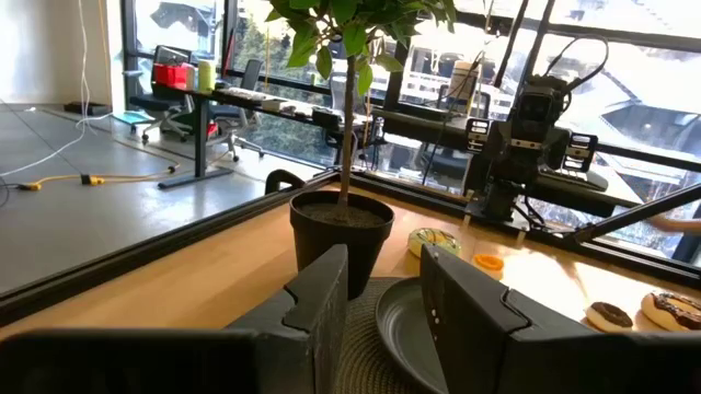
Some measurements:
The extra depth of the spot at (643, 174) over the spot at (642, 315) is 202 cm.
The camera is separated from the spot at (157, 19) by 394 cm.
The spot at (188, 58) has a depth from the camera of 367 cm.
From the viewpoint, the spot at (43, 109) is farther than the spot at (420, 348) by approximately 369 cm.
From the viewpoint of this photo, the spot at (94, 112) is 411 cm away.
